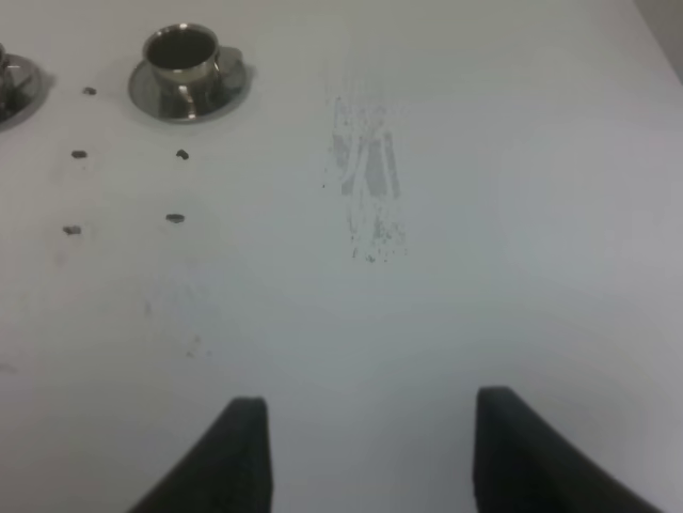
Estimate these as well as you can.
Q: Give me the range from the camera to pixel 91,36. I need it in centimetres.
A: The depth is 57.7 centimetres.
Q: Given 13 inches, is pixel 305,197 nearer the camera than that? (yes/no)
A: No
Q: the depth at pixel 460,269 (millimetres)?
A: Close to 419 millimetres.
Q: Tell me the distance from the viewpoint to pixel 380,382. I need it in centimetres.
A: Estimated at 37.6 centimetres.
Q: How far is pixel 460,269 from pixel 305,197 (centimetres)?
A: approx 12.2 centimetres
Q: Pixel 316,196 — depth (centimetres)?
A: Estimated at 46.1 centimetres.
